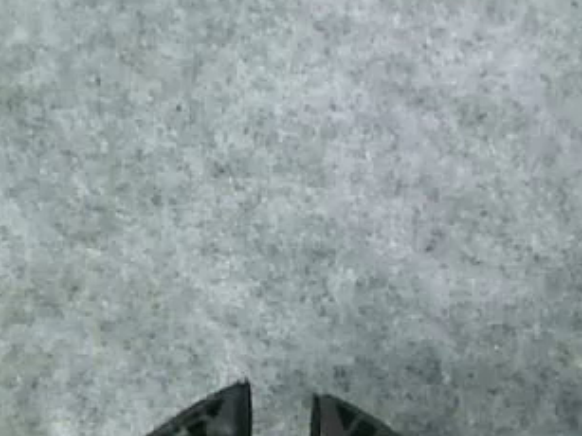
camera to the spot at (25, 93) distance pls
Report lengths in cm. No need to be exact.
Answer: 16cm.
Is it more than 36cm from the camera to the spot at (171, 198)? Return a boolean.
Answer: False
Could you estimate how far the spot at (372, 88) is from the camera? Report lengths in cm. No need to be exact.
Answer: 16cm.
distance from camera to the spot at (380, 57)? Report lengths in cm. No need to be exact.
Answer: 16cm.
